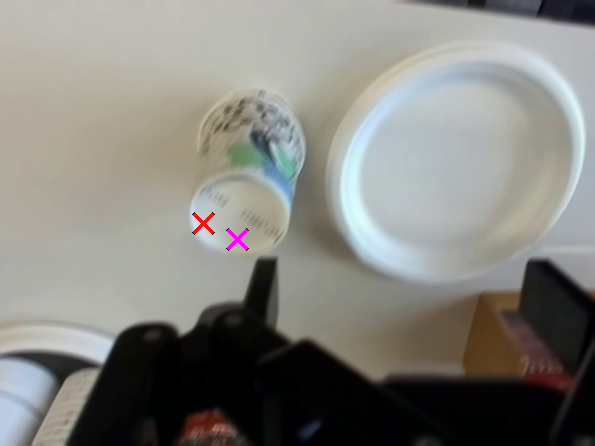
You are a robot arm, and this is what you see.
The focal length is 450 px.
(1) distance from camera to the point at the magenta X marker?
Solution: ~29.4 cm
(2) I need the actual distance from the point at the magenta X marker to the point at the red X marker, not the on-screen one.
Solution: ~2.5 cm
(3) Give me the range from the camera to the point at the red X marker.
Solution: ~28.7 cm
